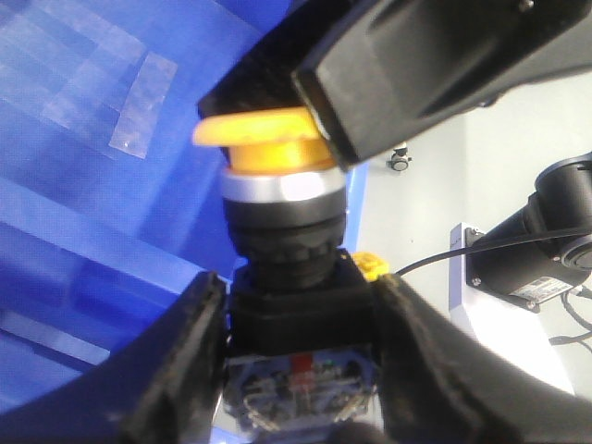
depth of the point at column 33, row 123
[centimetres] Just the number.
35.7
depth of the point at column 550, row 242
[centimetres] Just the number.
43.8
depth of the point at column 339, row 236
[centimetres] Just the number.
11.3
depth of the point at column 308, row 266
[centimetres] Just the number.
11.0
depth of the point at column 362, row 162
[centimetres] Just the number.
9.3
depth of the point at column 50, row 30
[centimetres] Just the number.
40.5
